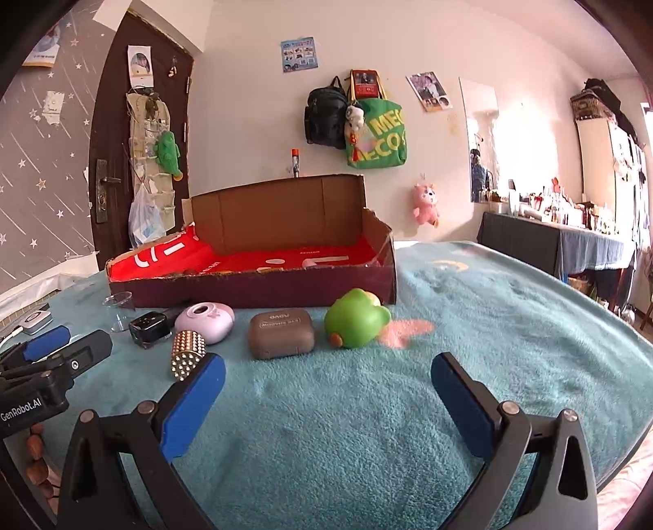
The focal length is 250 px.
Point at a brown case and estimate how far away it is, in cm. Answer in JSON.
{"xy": [282, 334], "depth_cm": 16.4}
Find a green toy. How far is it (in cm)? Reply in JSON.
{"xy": [356, 318], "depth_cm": 16.6}
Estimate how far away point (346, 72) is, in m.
1.076
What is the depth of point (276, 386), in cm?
13.7
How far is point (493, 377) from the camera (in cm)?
12.0
